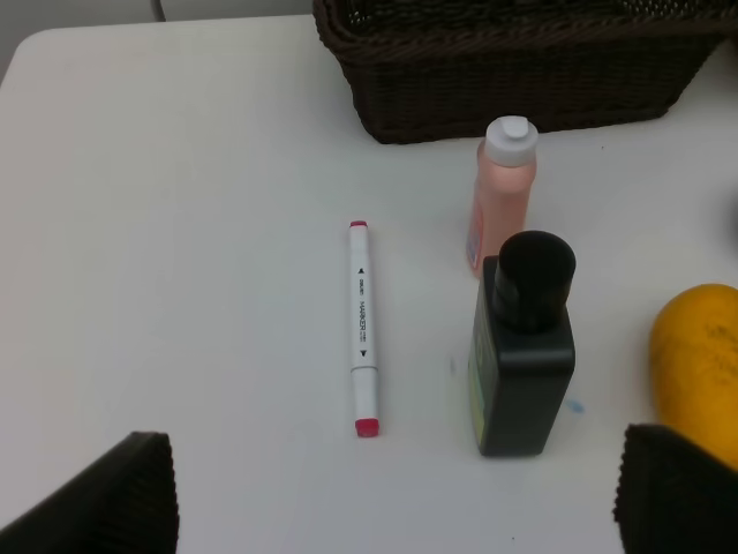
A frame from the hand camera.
What's the z-distance of point column 435, row 162 from the camera, in cm? Somewhere near 52.1 cm.
What's the z-distance of point column 313, row 191 from the camera, in cm? Somewhere near 50.5 cm.
What's the z-distance of point column 96, row 391 from the camera, in cm? Somewhere near 41.0 cm.
What's the z-distance of point column 377, row 481 from the camera, in cm? Somewhere near 37.4 cm.
What's the z-distance of point column 398, row 398 from the camera, in cm? Somewhere near 40.3 cm.
What's the z-distance of point column 160, row 97 from the camera, in cm? Somewhere near 57.0 cm.
From the camera, how far is point column 206, row 223, in cm? I'd say 48.8 cm.
Point column 313, row 191 to point column 160, row 97, how far, in cm? My estimate is 16.7 cm.
